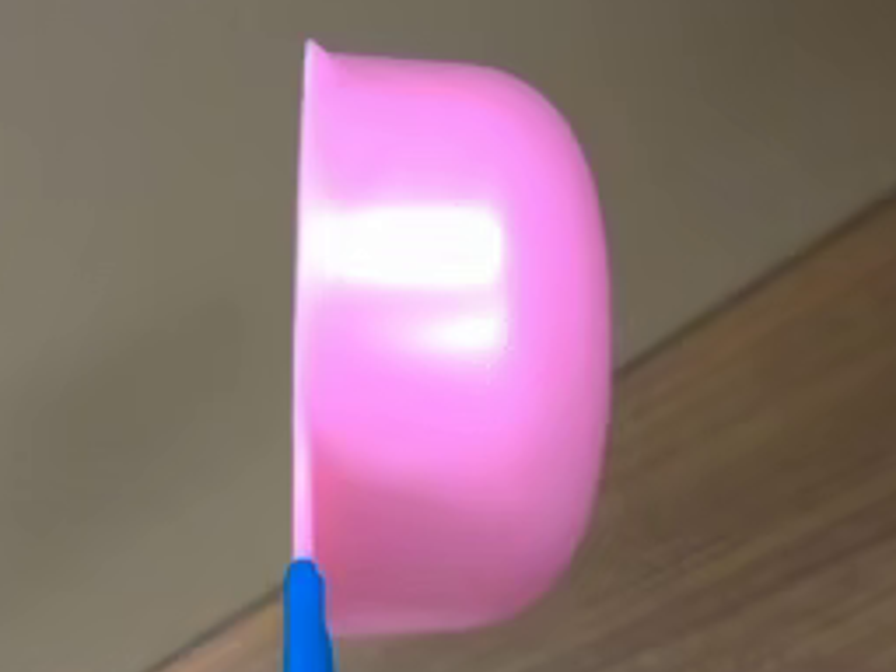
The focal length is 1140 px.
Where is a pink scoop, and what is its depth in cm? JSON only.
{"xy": [453, 313], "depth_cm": 11.0}
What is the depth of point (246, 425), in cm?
46.5
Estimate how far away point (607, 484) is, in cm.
50.0
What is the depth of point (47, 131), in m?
0.339
